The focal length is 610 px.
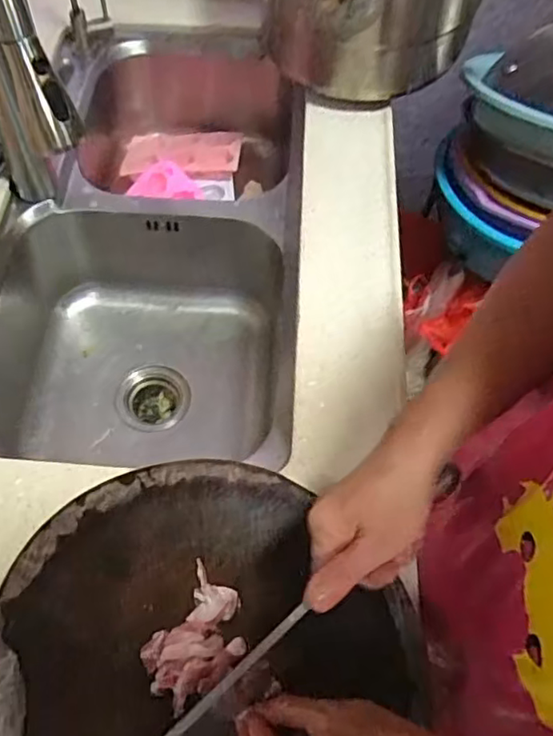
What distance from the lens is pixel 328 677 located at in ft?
1.605

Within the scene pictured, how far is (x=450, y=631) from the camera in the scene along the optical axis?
0.509m

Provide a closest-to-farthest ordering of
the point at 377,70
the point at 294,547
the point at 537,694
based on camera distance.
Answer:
the point at 537,694
the point at 294,547
the point at 377,70

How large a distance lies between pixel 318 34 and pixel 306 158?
149 millimetres

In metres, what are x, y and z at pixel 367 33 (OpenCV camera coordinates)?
(0.107, -0.415, 0.802)

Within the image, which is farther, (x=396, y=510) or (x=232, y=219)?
(x=232, y=219)

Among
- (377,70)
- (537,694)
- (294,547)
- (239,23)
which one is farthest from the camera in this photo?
(239,23)

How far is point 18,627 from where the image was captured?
47.6 centimetres

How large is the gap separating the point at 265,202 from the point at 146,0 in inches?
19.96

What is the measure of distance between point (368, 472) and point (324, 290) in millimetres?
356

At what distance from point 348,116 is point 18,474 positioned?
666 mm

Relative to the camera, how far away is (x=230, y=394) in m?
0.882

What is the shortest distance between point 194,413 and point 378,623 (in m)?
0.431

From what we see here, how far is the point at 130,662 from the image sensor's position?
0.482m

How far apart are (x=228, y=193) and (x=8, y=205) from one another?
0.396m

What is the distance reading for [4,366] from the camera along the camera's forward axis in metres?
0.850

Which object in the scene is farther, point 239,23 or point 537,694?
point 239,23

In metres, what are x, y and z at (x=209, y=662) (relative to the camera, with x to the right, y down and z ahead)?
(-0.057, 0.240, 0.471)

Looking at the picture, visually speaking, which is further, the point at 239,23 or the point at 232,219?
the point at 239,23

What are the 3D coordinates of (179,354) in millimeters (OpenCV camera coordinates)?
(-153, -18, 914)

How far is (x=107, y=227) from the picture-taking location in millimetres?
851

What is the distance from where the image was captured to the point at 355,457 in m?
0.642

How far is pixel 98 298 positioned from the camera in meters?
0.942
